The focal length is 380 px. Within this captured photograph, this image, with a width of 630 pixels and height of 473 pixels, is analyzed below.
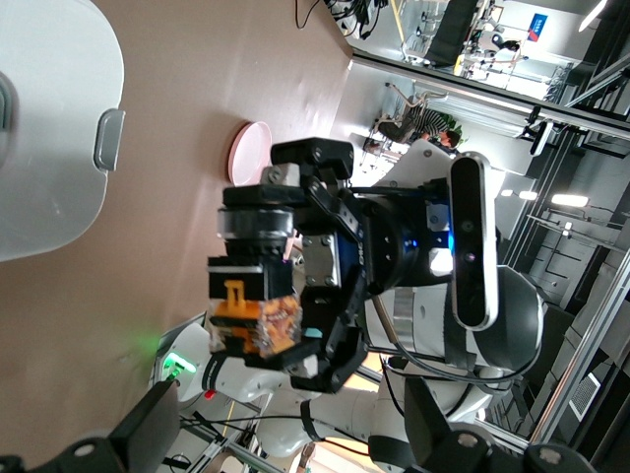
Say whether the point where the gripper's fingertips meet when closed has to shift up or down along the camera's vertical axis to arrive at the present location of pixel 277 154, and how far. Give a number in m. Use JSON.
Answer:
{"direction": "up", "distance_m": 0.111}

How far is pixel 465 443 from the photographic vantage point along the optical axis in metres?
0.101

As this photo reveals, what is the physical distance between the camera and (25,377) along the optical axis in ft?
1.951

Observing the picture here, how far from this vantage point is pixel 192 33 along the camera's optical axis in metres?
0.658

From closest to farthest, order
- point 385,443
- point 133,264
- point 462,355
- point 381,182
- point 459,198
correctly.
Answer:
point 459,198
point 381,182
point 462,355
point 385,443
point 133,264

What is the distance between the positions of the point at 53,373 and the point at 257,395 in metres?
0.453

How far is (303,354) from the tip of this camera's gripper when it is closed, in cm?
3.4

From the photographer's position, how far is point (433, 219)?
0.916ft

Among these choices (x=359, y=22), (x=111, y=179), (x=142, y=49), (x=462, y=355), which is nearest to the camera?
(x=462, y=355)

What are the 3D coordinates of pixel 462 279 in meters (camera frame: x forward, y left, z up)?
(0.263, -0.099, -0.027)

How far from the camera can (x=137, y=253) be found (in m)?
0.735

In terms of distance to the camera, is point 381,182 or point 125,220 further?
point 125,220

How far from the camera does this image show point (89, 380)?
0.735m

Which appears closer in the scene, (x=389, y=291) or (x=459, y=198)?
(x=459, y=198)

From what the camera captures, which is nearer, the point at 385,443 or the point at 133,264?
the point at 385,443

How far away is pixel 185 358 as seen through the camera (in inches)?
36.85

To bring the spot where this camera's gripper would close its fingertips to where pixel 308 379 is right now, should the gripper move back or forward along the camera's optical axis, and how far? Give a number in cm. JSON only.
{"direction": "forward", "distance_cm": 5.7}

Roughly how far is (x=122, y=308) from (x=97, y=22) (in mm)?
557

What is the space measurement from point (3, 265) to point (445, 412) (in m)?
0.625

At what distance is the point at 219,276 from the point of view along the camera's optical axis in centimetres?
17.3

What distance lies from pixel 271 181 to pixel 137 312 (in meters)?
0.733

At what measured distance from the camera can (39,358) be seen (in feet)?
1.993

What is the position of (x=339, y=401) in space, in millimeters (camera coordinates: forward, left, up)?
(804, -44, -340)

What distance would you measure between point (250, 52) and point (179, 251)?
0.470m

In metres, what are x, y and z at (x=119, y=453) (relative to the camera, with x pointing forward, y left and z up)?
(0.109, 0.057, -0.061)

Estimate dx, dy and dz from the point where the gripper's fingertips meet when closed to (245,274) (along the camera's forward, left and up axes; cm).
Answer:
(0.5, 2.2, 4.7)

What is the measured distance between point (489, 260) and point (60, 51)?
38.7cm
